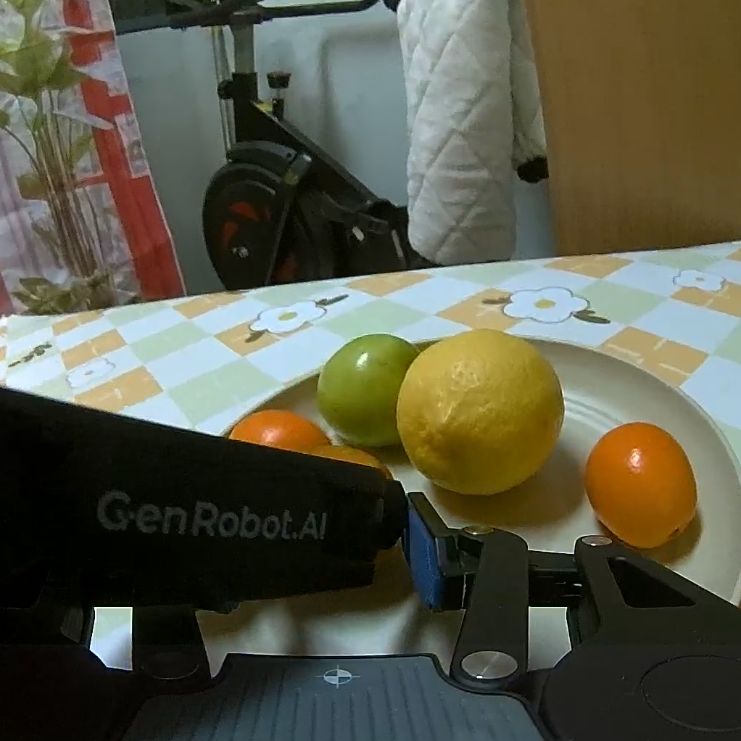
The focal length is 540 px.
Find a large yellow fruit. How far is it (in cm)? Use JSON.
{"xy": [478, 404], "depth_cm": 15.7}
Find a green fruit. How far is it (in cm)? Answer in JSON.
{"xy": [362, 378], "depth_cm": 20.9}
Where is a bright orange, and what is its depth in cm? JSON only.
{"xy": [639, 476], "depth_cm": 14.0}
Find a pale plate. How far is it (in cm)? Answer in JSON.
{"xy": [607, 391], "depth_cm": 20.1}
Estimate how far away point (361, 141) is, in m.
1.331
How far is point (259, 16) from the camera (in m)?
1.010
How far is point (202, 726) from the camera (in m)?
0.047
